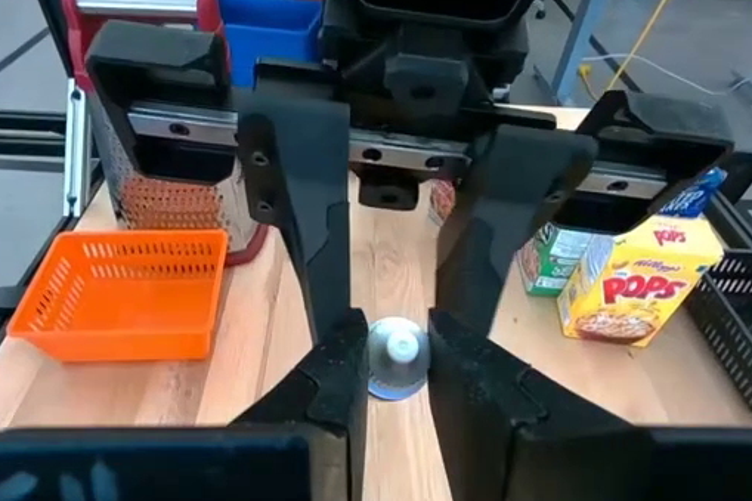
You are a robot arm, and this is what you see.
left or right: which way should the box at column 641, row 266 move to be centred horizontally in the shot? Format: JSON
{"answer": "left"}
Can you confirm whether the box at column 641, row 266 is narrower than 20 cm? Format: JSON
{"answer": true}
